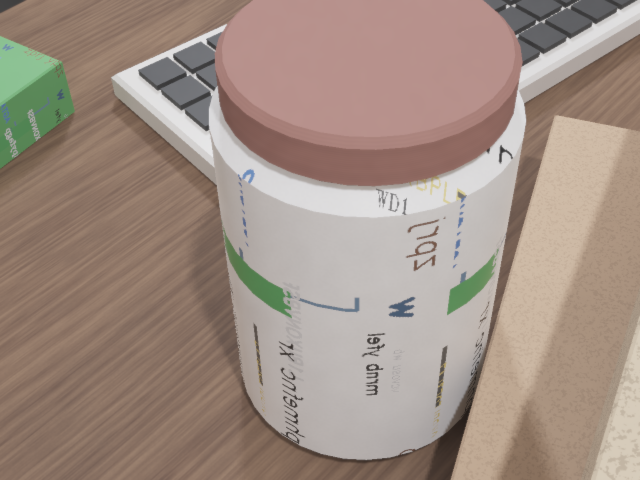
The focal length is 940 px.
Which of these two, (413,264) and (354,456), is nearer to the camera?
(413,264)

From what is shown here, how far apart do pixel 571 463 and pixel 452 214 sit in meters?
0.086

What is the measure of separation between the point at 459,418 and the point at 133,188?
0.174 meters

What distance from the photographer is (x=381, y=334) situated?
253 millimetres

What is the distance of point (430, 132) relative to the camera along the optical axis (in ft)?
0.694

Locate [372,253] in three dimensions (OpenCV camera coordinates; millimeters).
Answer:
(13, 3, 230)

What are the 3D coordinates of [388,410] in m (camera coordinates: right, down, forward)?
(0.020, 0.051, 0.280)

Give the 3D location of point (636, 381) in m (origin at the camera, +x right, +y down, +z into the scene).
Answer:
(0.065, 0.029, 0.193)

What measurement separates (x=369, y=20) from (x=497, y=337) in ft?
0.361

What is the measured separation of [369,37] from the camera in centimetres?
23.7

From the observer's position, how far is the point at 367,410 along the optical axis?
279 mm

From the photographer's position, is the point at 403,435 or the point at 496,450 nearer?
the point at 496,450

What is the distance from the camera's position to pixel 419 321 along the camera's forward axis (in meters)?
0.252

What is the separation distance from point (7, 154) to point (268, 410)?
0.184 m

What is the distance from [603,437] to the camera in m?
0.185

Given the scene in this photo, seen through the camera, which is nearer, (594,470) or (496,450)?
(594,470)

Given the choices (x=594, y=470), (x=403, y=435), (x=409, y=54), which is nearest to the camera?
(x=594, y=470)

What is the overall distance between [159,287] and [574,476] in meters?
0.172

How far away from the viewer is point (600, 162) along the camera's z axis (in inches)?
13.78

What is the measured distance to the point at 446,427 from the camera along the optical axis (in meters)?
0.303

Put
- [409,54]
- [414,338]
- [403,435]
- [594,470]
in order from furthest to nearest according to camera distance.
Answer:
[403,435] → [414,338] → [409,54] → [594,470]

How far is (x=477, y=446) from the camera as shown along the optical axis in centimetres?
26.7

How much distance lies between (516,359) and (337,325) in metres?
0.068
